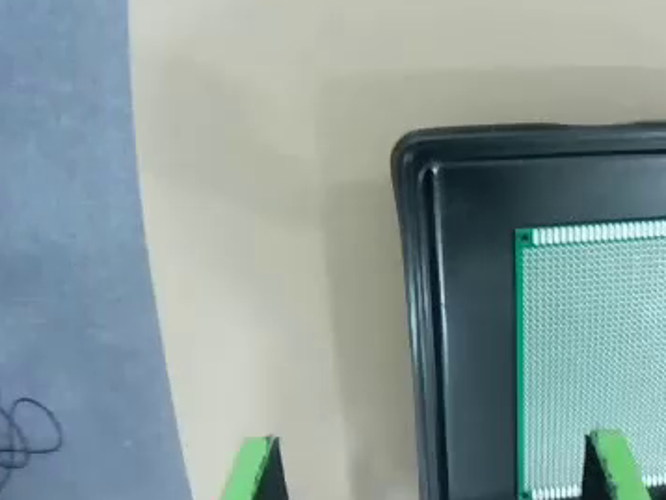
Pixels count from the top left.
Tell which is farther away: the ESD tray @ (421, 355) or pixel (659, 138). The ESD tray @ (421, 355) is deeper.
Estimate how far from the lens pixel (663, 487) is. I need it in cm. Close to 24.9cm.
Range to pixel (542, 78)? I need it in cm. Estimated at 20.8cm.
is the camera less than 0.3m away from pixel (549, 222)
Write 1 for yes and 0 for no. 1
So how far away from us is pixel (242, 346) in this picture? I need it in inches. Pixel (242, 346) sits about 9.8in away.
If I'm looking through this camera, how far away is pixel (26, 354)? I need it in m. 1.282m, roughly.
